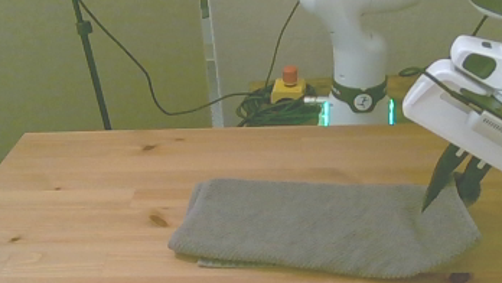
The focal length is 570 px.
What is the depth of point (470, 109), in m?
0.623
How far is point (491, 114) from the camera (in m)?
0.620
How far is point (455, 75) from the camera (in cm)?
60.2
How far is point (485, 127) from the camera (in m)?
0.626
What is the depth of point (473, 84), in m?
0.599
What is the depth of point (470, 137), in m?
0.634
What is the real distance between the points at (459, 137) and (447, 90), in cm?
5.7
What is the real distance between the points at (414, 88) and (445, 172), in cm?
11.1
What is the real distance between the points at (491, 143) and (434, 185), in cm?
8.3
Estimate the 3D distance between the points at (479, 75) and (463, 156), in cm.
10.5
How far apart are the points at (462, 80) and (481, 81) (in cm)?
2.0
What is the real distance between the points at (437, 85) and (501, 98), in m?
0.067
